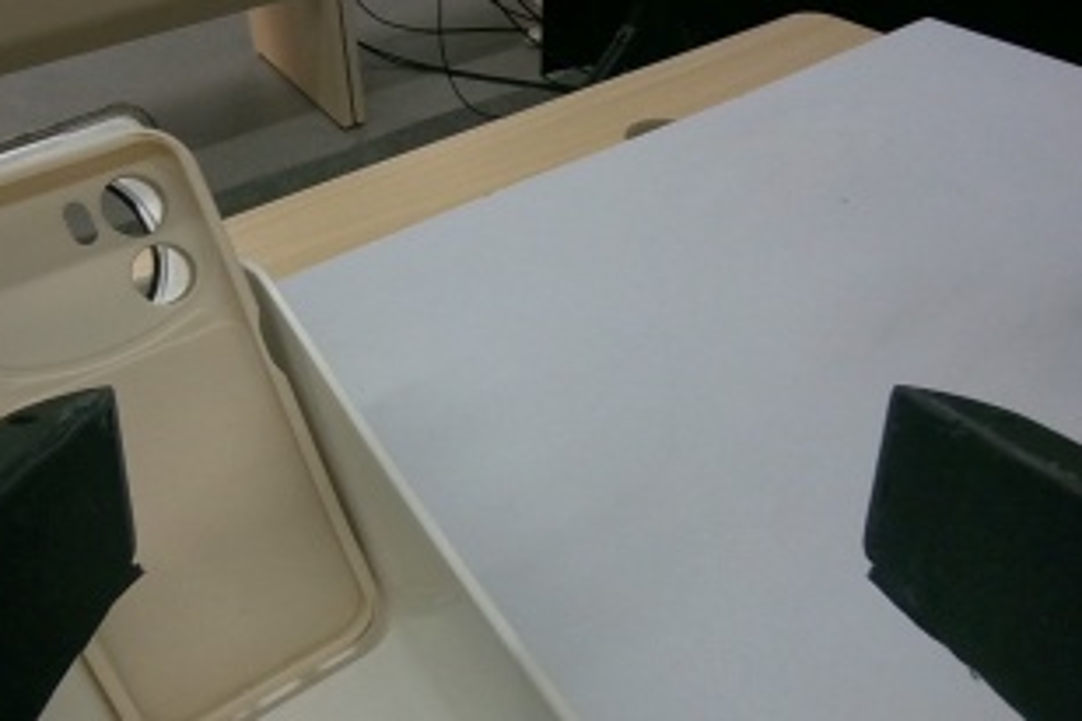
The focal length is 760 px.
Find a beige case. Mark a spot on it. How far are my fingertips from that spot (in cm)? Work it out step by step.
Where the fingertips would meet: pixel (501, 407), depth ≈ 11.4 cm
Beige case: pixel (68, 278), depth ≈ 21.3 cm
Ahead = object depth − fingertip depth = 21.3 − 11.4 = 9.9 cm
Right of the fingertips ≈ -11.3 cm
Down from the fingertips ≈ -3.0 cm
Distance = √(ahead² + right² + down²) = √(9.9² + (-11.3)² + (-3.0)²) = 15.3 cm
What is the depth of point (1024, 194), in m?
0.41
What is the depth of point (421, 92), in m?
1.93
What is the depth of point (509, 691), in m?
0.17
